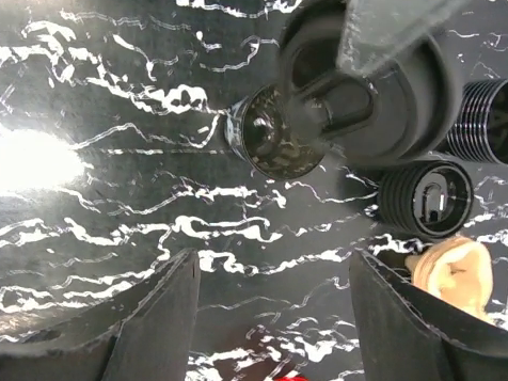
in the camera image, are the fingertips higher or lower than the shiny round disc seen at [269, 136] lower
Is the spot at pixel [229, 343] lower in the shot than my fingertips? yes
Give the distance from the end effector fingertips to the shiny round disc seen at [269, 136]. 31.9 cm
